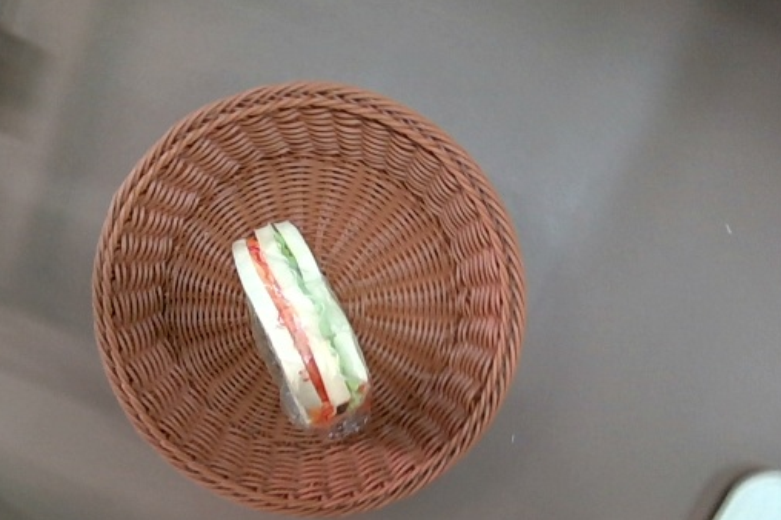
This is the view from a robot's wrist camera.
The basket seen at x=457, y=205 is roughly 292 mm across.
The distance from the camera to the sandwich seen at x=300, y=325 is 364 mm.
The camera is separated from the basket seen at x=457, y=205 by 405 mm.
